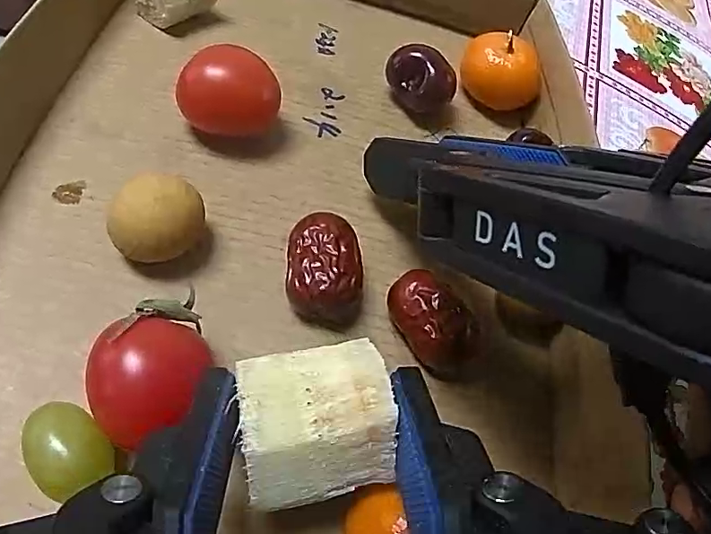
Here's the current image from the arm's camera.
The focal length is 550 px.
Side to side, the width of the tomato at column 226, row 91 is about 3.5 cm.
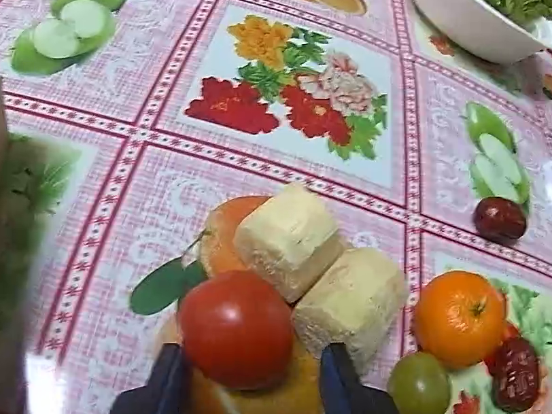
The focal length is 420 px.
Side to side, the width of the round red tomato at column 233, row 321 is about 3.1 cm.
